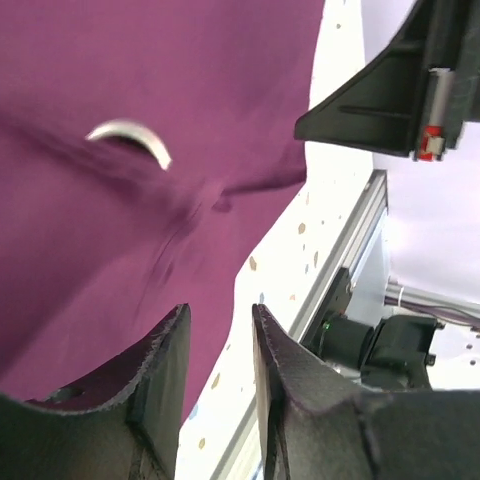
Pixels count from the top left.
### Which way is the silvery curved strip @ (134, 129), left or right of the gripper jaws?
left

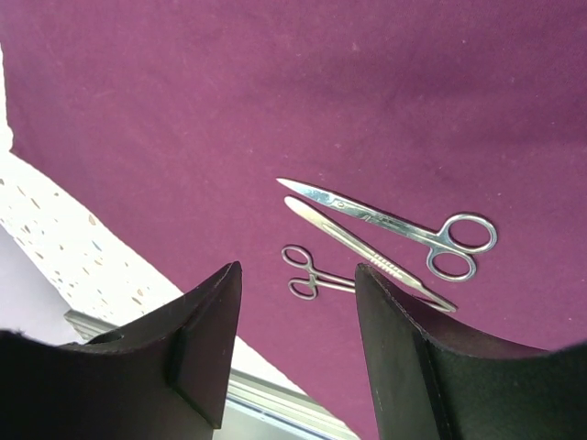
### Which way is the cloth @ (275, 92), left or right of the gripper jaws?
left

